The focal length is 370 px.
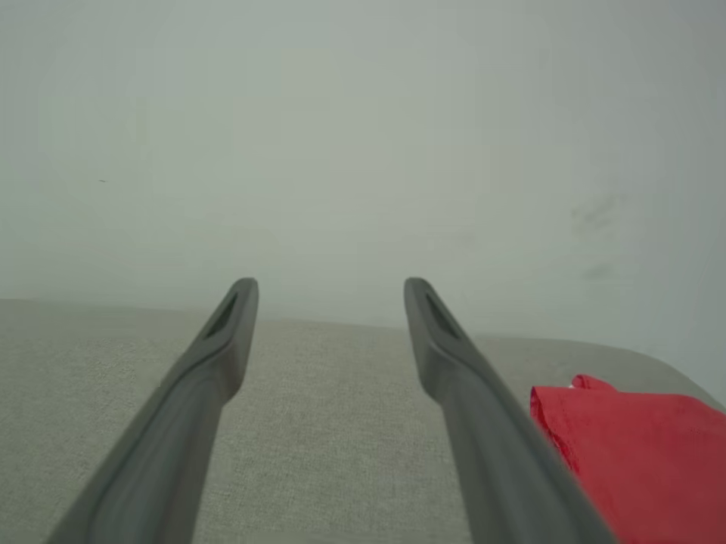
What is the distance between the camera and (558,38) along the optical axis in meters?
0.513

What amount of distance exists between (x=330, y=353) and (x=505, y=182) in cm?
38.2

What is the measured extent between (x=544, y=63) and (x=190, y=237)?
2.049 feet

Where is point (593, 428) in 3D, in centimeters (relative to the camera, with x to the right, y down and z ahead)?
(16.7, 11.4, 28.2)

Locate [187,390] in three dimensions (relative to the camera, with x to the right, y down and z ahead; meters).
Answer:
(-0.034, 0.023, 0.068)

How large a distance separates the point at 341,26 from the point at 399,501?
0.583m

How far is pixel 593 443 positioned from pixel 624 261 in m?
0.439

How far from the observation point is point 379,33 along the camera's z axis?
0.526m

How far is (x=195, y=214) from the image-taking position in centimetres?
63.9

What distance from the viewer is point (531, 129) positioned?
0.554m

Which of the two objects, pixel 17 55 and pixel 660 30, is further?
pixel 17 55

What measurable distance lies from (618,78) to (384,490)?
59.7cm

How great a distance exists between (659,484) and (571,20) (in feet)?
1.798

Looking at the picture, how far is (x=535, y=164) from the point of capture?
570mm

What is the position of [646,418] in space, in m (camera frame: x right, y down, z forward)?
(0.205, 0.107, 0.281)

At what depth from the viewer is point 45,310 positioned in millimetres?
498

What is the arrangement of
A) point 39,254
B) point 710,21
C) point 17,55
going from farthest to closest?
point 39,254, point 17,55, point 710,21

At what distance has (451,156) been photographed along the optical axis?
0.576m

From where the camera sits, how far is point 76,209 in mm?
657

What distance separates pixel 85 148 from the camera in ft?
2.017

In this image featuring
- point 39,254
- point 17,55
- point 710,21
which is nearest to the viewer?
point 710,21

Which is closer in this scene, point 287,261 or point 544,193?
point 544,193
